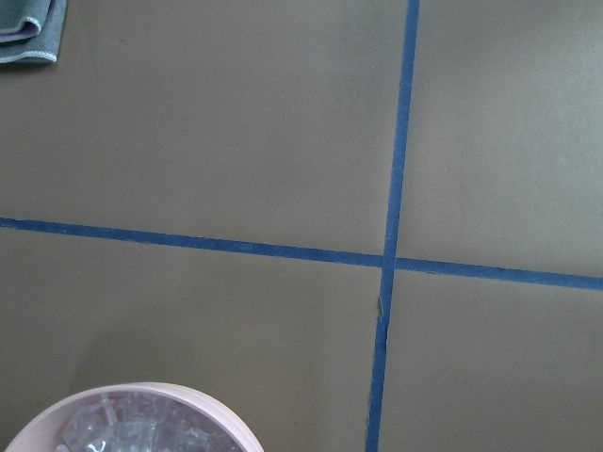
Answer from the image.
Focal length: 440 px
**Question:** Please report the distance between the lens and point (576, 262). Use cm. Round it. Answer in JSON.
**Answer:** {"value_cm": 35}

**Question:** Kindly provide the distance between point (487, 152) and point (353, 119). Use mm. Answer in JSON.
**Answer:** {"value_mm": 114}

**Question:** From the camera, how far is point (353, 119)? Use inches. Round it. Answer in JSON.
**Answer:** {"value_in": 15}

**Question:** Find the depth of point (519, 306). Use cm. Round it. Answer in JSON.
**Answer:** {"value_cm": 35}

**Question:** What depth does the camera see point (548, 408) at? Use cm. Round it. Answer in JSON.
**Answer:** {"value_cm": 34}

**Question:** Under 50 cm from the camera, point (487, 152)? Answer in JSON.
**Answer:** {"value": true}

